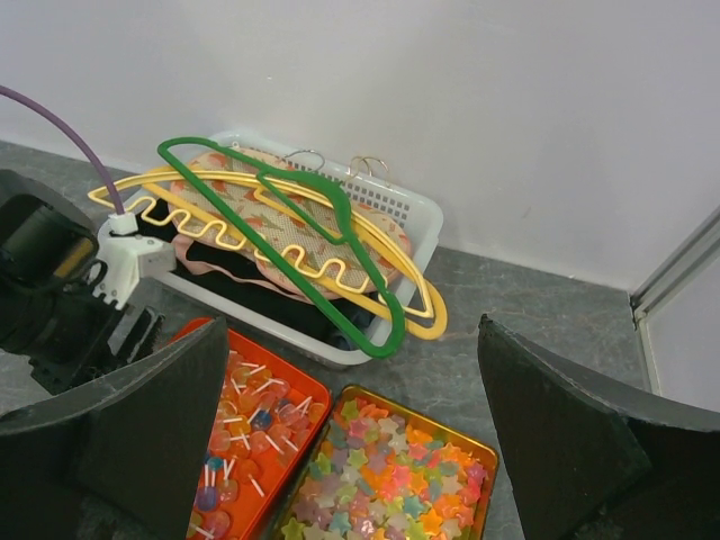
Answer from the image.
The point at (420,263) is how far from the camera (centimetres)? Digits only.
49.9
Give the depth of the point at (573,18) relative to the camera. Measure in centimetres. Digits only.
43.1
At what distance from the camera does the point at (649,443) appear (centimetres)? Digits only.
6.3
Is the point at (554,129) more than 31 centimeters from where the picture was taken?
Yes
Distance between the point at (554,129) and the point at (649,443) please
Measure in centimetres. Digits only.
52.6
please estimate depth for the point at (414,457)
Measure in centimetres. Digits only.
44.8
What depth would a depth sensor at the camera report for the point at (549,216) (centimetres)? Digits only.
60.1
